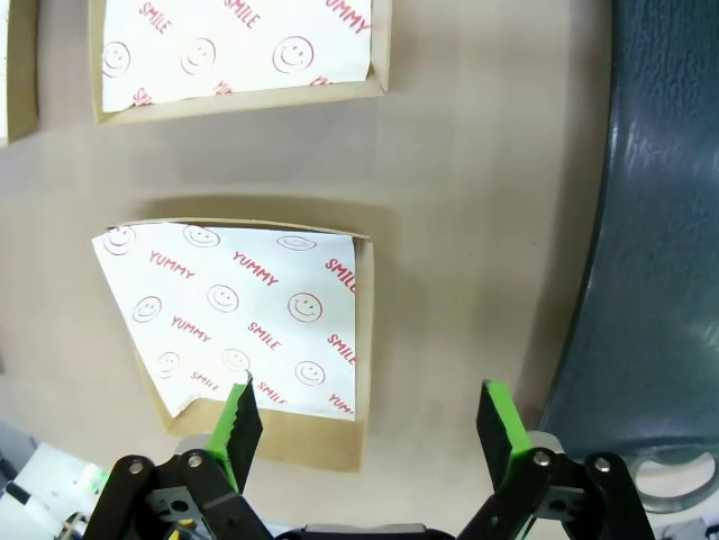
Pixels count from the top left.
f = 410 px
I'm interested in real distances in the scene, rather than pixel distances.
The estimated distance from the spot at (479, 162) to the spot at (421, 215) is 3.4 cm.
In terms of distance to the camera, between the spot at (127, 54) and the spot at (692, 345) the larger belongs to the spot at (692, 345).
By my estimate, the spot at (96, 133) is 17.5 cm from the camera.
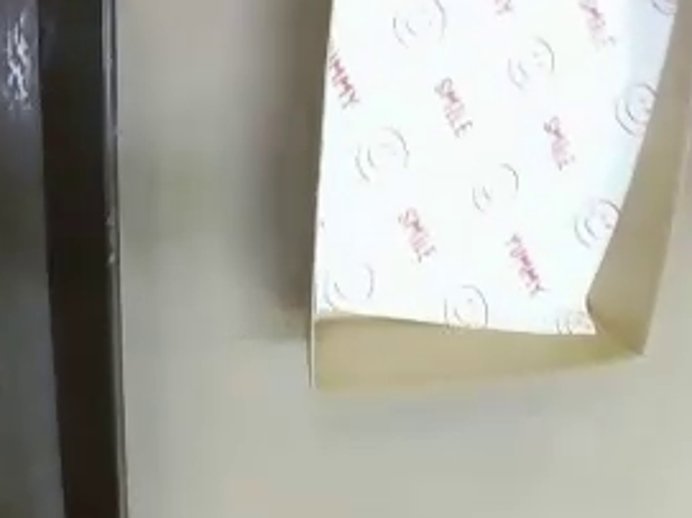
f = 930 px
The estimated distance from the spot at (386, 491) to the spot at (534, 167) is 13.3 cm.
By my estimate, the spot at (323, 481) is 33.5 cm from the camera.
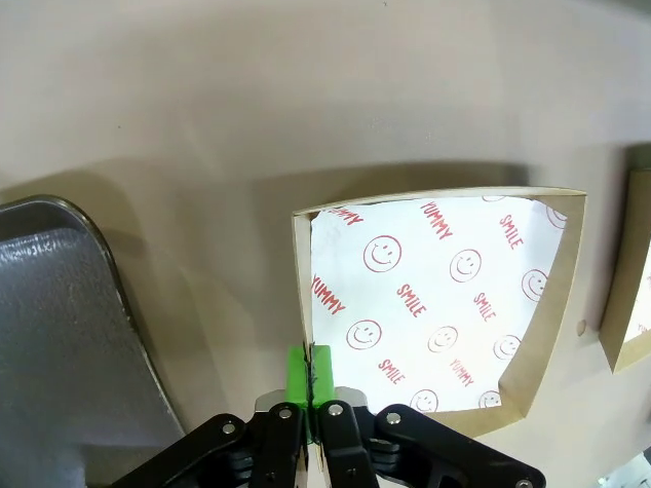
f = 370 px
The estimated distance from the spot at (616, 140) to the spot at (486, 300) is 12.7 cm.
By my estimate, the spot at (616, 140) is 16.5 cm from the camera.
